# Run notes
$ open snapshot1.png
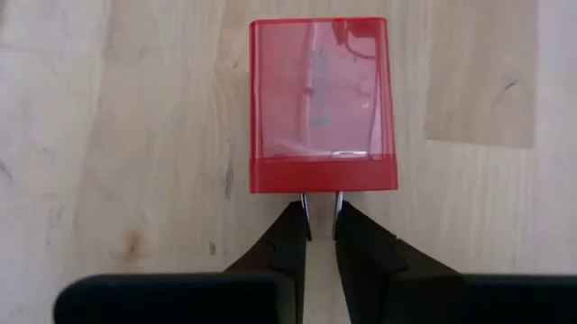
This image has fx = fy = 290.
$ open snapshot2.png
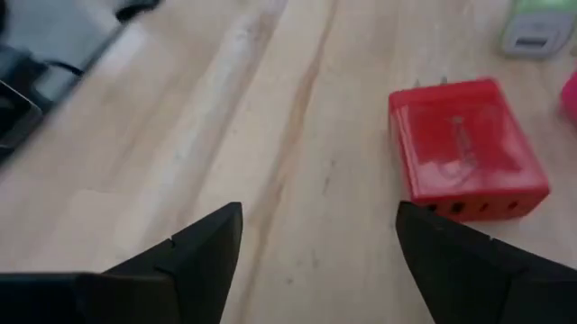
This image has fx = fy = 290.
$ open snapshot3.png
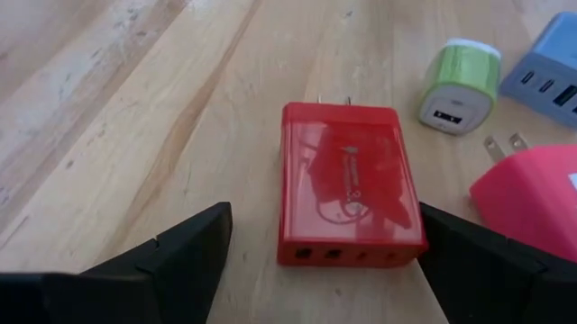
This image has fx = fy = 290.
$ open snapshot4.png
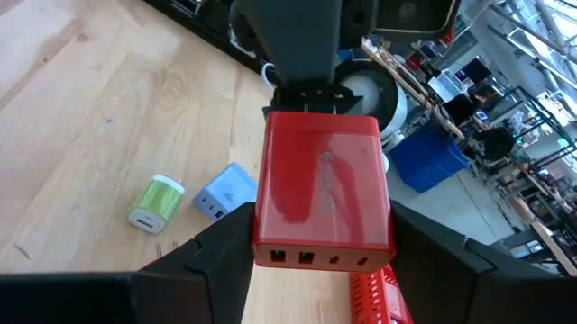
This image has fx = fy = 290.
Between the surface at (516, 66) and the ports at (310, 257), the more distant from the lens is the surface at (516, 66).
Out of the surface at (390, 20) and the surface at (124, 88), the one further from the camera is the surface at (124, 88).
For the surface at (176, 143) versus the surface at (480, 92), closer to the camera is the surface at (176, 143).
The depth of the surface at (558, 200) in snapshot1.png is 122 millimetres.
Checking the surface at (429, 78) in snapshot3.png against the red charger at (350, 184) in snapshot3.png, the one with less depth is the red charger at (350, 184) in snapshot3.png.
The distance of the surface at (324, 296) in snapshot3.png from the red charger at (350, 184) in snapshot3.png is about 39 millimetres.
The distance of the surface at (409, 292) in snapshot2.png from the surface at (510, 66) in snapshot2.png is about 135 millimetres.
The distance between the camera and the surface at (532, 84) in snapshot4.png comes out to 4386 millimetres.
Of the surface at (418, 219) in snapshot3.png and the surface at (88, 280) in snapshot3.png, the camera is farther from the surface at (418, 219) in snapshot3.png.
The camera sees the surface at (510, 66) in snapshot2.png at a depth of 157 millimetres.
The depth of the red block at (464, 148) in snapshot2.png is 109 millimetres.
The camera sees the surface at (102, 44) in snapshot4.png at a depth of 306 millimetres.
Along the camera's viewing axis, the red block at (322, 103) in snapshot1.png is 87 millimetres out.
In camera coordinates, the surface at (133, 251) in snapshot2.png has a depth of 156 millimetres.
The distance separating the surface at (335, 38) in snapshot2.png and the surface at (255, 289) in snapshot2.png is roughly 177 millimetres.
